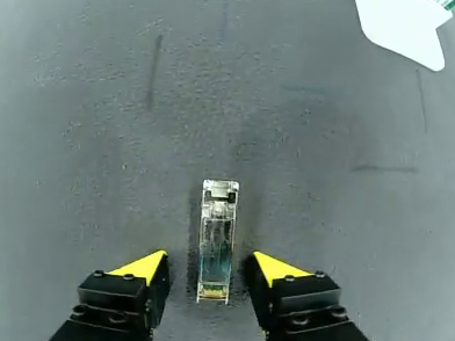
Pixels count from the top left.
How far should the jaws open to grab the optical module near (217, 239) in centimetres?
roughly 1.5 centimetres
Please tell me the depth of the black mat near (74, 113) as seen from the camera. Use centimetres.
roughly 10.9 centimetres
